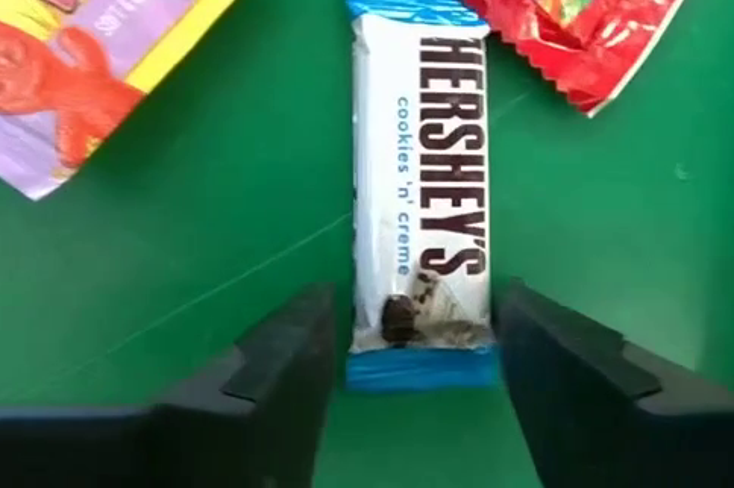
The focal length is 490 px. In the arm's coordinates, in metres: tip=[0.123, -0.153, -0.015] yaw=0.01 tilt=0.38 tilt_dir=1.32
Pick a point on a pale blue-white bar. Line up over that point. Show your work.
Pale blue-white bar: at (420, 170)
Where the gripper would land: (418, 298)
Offset right in the image: about -0.003 m
Offset up in the image: about 0.027 m
Image right, in the arm's axes = (cos(yaw), sin(yaw)) = (cos(0.01), sin(0.01)) = (1.000, 0.010)
Image up, in the arm's axes = (-sin(yaw), cos(yaw)) = (-0.010, 1.000)
Move = offset right * image right + offset up * image up = -0.003 * (1.000, 0.010) + 0.027 * (-0.010, 1.000) = (-0.003, 0.027) m
Target = tip + move = (0.123, -0.153) + (-0.003, 0.027) = (0.120, -0.126) m
Distance to move = sqrt((-0.003)^2 + 0.027^2) = 0.027 m
Already lined up (within 0.02 m)? 0.027 >= 0.02, so no
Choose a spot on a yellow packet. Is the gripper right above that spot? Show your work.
Yellow packet: at (46, 47)
Where the gripper would land: (418, 298)
Offset right in the image: about -0.067 m
Offset up in the image: about 0.045 m
Image right, in the arm's axes = (cos(yaw), sin(yaw)) = (cos(0.01), sin(0.01)) = (1.000, 0.010)
Image up, in the arm's axes = (-sin(yaw), cos(yaw)) = (-0.010, 1.000)
Move = offset right * image right + offset up * image up = -0.067 * (1.000, 0.010) + 0.045 * (-0.010, 1.000) = (-0.067, 0.044) m
Target = tip + move = (0.123, -0.153) + (-0.067, 0.044) = (0.056, -0.109) m
Distance to move = sqrt((-0.067)^2 + 0.044^2) = 0.080 m
Lined up (within 0.02 m)? 0.080 >= 0.02, so no
